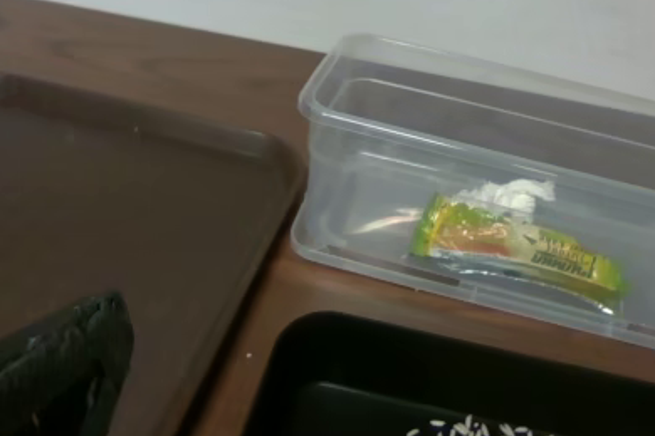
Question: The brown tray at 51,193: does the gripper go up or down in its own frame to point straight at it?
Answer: Go down.

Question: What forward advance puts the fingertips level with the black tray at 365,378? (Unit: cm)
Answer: 12.0 centimeters along the approach axis.

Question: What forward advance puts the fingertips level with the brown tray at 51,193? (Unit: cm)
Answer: 22.3 centimeters along the approach axis.

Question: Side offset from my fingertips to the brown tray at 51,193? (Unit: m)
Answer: 0.216 meters to the left, roughly.

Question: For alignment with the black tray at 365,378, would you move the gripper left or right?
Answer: Confirmed: left.

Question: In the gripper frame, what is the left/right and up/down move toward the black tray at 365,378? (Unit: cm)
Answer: Move 1.3 centimeters to the left and 14.3 centimeters down.

